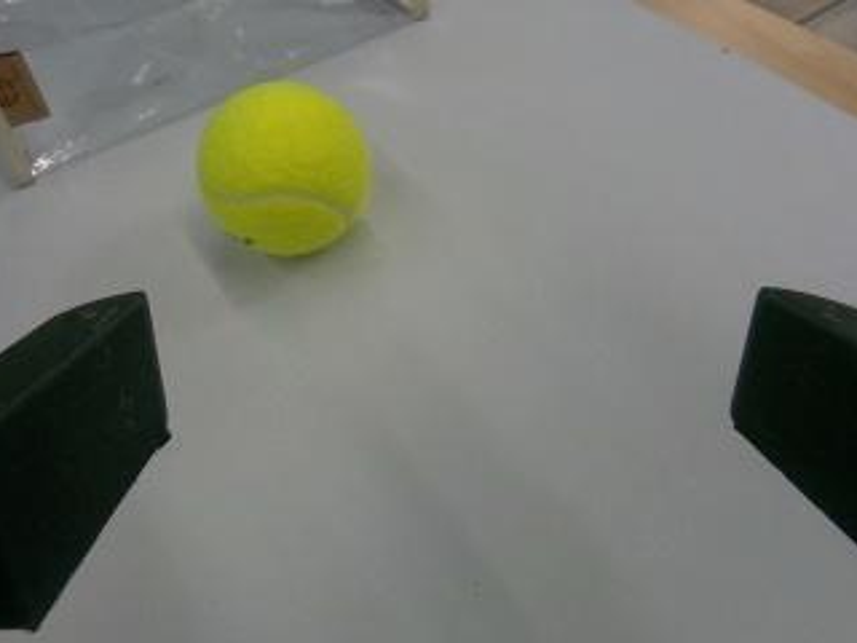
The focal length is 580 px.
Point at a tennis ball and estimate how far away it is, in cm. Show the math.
Location: (282, 148)
Edges: (220, 105), (344, 228)
Size in the image = √((344 - 220)² + (228 - 105)²) = 175 px
Physical size ≈ 6.2 cm
Distance from the camera = focal length · physical size / size in the image = 580 · 6.2 / 175 = 20.5 cm
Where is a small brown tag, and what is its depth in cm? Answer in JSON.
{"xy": [6, 73], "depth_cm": 24.2}
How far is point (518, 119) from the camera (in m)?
0.301
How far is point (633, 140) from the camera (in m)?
0.291
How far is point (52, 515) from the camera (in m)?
0.064
